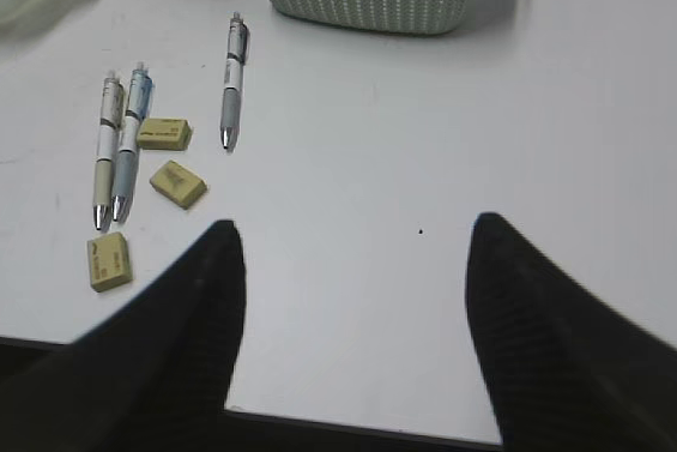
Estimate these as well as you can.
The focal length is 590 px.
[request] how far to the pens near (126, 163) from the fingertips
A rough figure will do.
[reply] 0.33 m
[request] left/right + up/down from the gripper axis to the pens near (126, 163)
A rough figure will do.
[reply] left by 0.15 m / down by 0.11 m
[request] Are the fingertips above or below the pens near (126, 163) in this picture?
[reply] below
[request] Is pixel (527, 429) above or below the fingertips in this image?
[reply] below
